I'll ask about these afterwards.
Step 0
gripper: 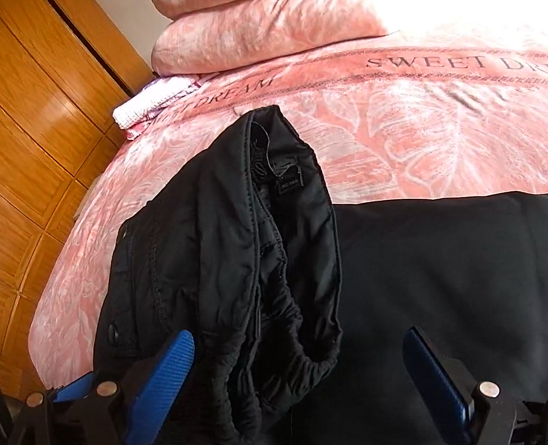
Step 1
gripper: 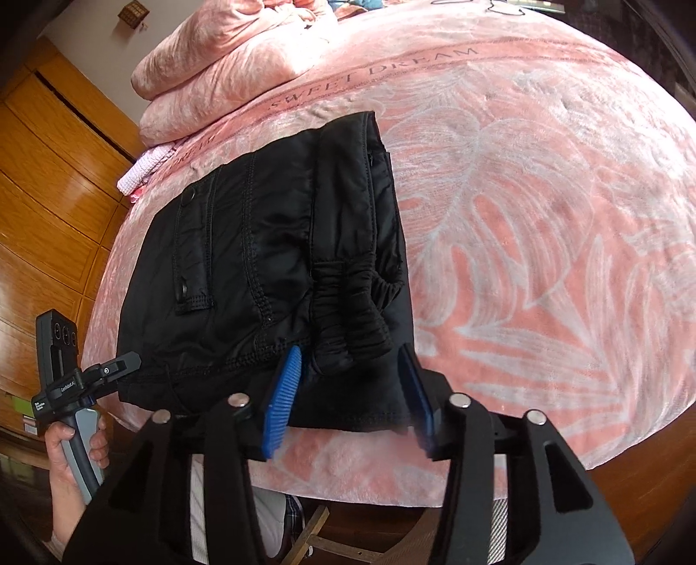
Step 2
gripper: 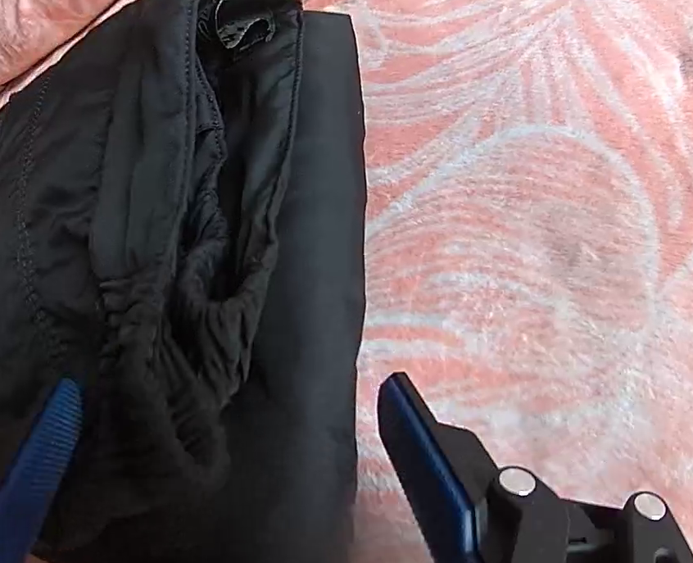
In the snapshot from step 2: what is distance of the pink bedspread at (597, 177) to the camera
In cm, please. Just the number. 13.7
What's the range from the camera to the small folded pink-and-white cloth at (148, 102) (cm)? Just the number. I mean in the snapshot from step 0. 70.1
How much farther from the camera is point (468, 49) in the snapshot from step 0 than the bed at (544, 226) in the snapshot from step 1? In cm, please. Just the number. 15.7
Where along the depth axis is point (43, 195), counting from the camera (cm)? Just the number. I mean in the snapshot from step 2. 12.7
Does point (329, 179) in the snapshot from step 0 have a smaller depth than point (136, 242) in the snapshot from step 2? no
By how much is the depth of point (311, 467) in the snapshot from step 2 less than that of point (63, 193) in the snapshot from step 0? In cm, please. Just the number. 128.9
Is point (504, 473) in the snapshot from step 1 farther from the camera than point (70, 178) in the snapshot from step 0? no
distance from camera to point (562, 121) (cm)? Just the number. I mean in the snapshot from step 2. 14.9
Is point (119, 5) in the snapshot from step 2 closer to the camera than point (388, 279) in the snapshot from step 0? no
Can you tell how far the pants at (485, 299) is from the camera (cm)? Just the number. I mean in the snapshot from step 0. 10.3
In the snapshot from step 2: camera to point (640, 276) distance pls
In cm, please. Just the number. 12.1
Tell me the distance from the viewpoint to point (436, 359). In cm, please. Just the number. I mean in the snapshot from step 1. 15.6
